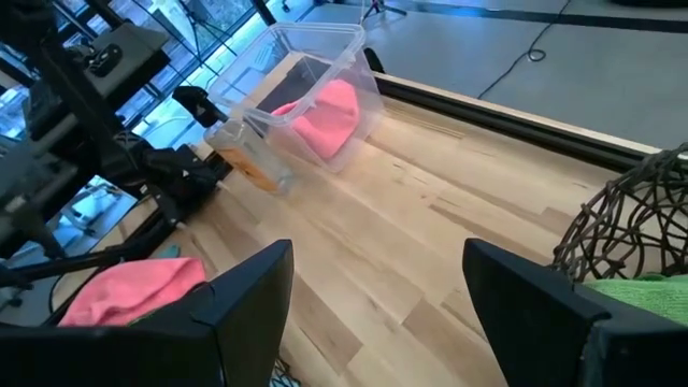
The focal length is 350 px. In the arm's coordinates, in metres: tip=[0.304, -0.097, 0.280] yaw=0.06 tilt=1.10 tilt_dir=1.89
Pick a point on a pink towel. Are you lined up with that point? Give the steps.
Pink towel: pixel (326, 125)
Going straight down, the gripper lands: below the image
Offset right in the image ≈ -0.154 m
Offset up in the image ≈ 0.352 m
Image right, in the arm's axes = (cos(yaw), sin(yaw)) = (cos(0.06), sin(0.06)) = (0.998, 0.060)
Image up, in the arm's axes = (-sin(yaw), cos(yaw)) = (-0.060, 0.998)
Move = offset right × image right + offset up × image up = -0.154 × (0.998, 0.060) + 0.352 × (-0.060, 0.998) = (-0.175, 0.342) m
New position = tip + move = (0.304, -0.097) + (-0.175, 0.342) = (0.129, 0.245) m
Length of the move = √((-0.175)² + 0.342²) = 0.384 m
Lined up (within 0.02 m)? 0.384 ≥ 0.02, so no
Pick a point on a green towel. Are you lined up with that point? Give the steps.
Green towel: pixel (656, 291)
Going straight down, the gripper lands: below the image
Offset right in the image ≈ 0.115 m
Offset up in the image ≈ 0.038 m
Image right, in the arm's axes = (cos(yaw), sin(yaw)) = (cos(0.06), sin(0.06)) = (0.998, 0.060)
Image up, in the arm's axes = (-sin(yaw), cos(yaw)) = (-0.060, 0.998)
Move = offset right × image right + offset up × image up = 0.115 × (0.998, 0.060) + 0.038 × (-0.060, 0.998) = (0.112, 0.045) m
New position = tip + move = (0.304, -0.097) + (0.112, 0.045) = (0.416, -0.052) m
Length of the move = √(0.112² + 0.045²) = 0.121 m
Lined up (within 0.02 m)? 0.121 ≥ 0.02, so no
